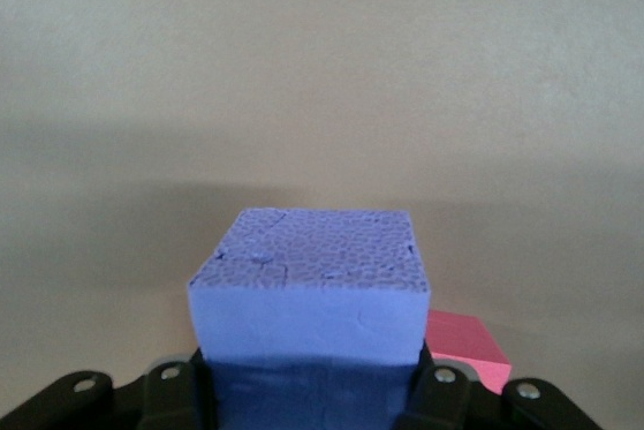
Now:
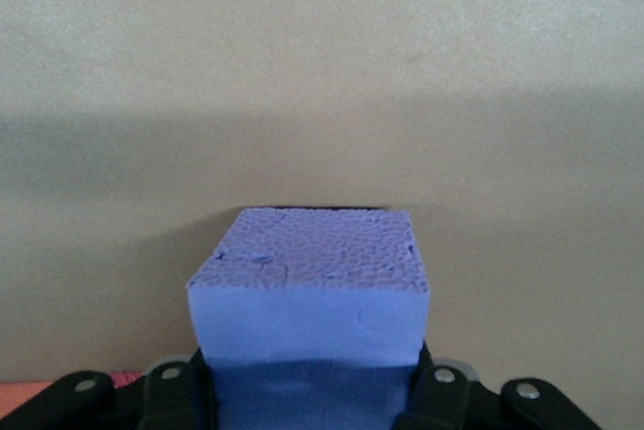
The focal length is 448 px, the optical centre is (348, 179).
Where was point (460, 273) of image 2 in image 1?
[526, 261]
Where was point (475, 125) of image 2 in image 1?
[547, 177]
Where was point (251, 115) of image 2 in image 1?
[428, 155]
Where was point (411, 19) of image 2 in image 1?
[523, 116]
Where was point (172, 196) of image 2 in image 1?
[375, 193]
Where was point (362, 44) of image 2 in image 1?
[494, 125]
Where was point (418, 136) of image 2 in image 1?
[516, 179]
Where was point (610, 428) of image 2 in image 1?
[600, 372]
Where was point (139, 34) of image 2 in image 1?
[379, 104]
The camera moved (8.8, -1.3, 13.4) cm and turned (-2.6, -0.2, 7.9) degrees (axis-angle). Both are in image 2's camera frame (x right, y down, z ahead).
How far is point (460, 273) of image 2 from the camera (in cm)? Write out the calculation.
Same point in image 1: (526, 261)
Lens distortion: small
With the camera's turn undone = (526, 261) rotated by (2.6, 0.2, -7.9) degrees = (535, 215)
Parallax in x = 535 − 460 = 75 px
Pixels from centre = 535 − 348 = 187 px
Depth = (focal length × move right − pixels from centre × move ahead) ÷ parallax = (448 × 8.8 − 187 × 13.4) ÷ 75 = (3942.4 − 2505.8) ÷ 75 = 1436.6 ÷ 75 = 19.2 cm
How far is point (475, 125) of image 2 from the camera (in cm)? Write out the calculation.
Same point in image 1: (547, 177)
Lens distortion: small
With the camera's turn undone = (547, 177) rotated by (2.6, 0.2, -7.9) degrees = (546, 129)
Parallax in x = 546 − 475 = 71 px
Pixels from centre = 546 − 348 = 198 px
Depth = (focal length × move right − pixels from centre × move ahead) ÷ parallax = (448 × 8.8 − 198 × 13.4) ÷ 71 = (3942.4 − 2653.2) ÷ 71 = 1289.2 ÷ 71 = 18.2 cm
